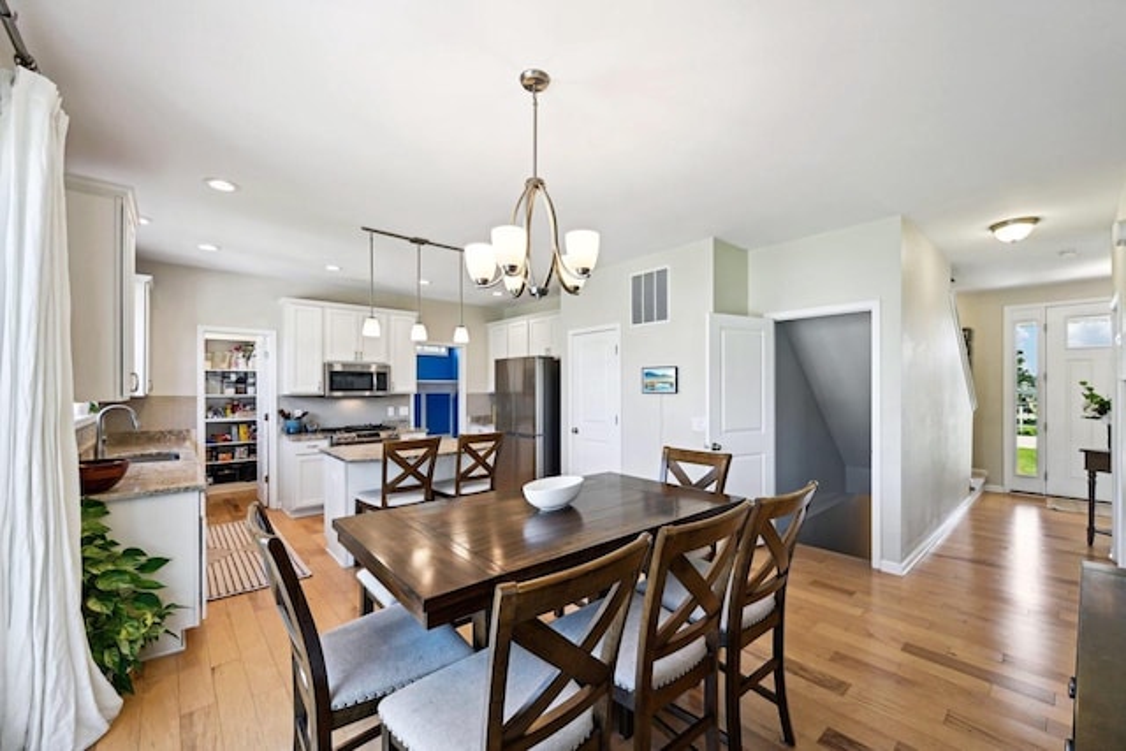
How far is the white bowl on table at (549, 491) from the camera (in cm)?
208.0
